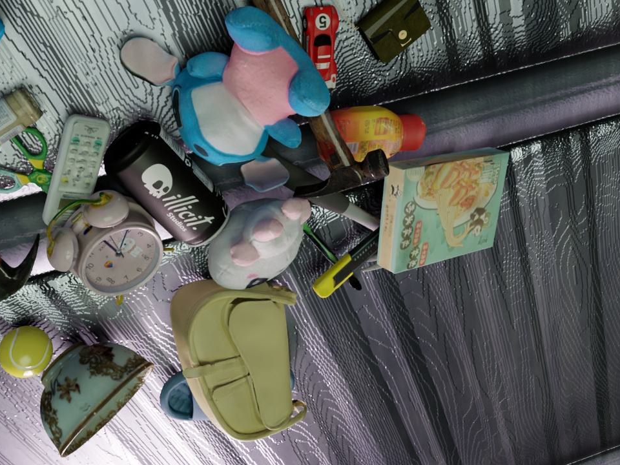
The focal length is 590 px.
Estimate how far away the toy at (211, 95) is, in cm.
62.4
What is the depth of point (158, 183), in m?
0.647
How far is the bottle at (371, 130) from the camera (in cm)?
74.5
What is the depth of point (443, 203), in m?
0.782
